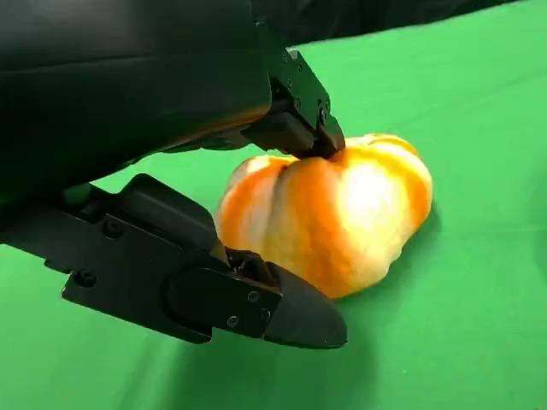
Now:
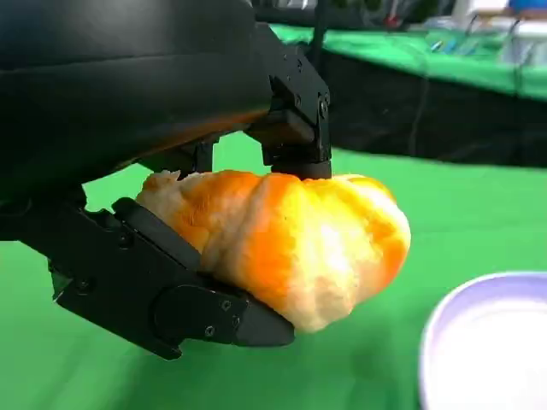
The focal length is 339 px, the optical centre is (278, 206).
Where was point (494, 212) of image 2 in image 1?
out of view
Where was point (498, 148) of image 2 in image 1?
out of view
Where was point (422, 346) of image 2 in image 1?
out of view
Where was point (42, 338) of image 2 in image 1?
hidden
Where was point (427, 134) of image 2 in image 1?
out of view
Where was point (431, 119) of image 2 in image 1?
out of view
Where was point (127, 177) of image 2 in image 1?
hidden
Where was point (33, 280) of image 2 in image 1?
hidden
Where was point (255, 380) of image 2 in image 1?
[417, 253]
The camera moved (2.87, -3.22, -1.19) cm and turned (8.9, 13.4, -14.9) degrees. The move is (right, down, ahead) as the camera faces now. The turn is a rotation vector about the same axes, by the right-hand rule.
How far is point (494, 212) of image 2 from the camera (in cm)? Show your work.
In image 1: out of view, so can't triangulate
Depth: about 33.9 cm
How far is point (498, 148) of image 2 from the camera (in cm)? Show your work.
In image 1: out of view, so can't triangulate
Depth: about 72.0 cm
